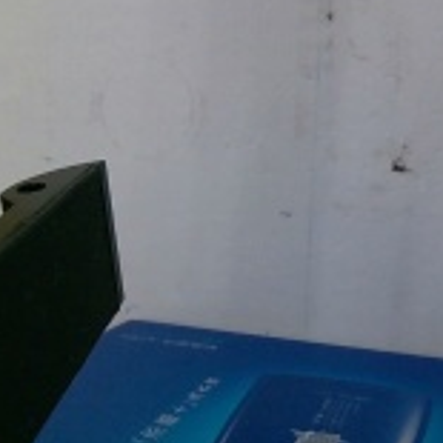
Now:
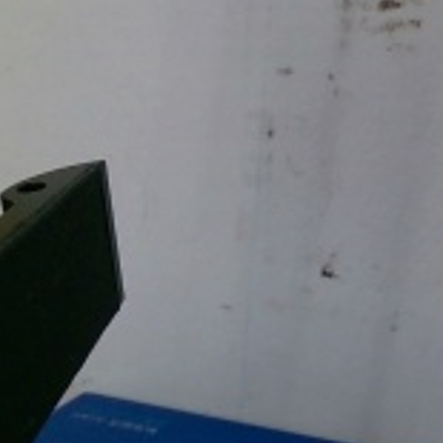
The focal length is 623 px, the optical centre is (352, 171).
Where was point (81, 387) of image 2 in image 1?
[125, 315]
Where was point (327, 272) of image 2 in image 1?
[398, 167]
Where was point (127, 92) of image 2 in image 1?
out of view
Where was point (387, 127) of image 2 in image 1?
out of view
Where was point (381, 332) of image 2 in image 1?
out of view
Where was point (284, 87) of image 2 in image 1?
out of view
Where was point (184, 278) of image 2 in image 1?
[238, 185]
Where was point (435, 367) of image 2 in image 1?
out of view
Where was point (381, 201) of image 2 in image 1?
out of view
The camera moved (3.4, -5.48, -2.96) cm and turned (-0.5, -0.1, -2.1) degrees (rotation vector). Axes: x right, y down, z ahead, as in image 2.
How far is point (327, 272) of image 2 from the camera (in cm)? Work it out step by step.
In image 1: (398, 167)
Lens distortion: small
Without the rotation = (398, 167) rotated by (0.5, 0.1, 2.1) degrees = (399, 163)
Parallax in y = 163 - 272 = -109 px
Pixels from centre = 163 - 171 = -8 px
Depth = (focal length * move down - pixels from centre * move ahead) / parallax = (623 * (-5.48) - (-8) * (-2.96)) / (-109) = (-3414.04 - 23.68) / (-109) = -3437.72 / (-109) = 31.5 cm
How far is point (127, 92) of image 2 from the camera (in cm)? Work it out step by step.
In image 1: out of view, so can't triangulate
Estimated depth ~ 32.7 cm
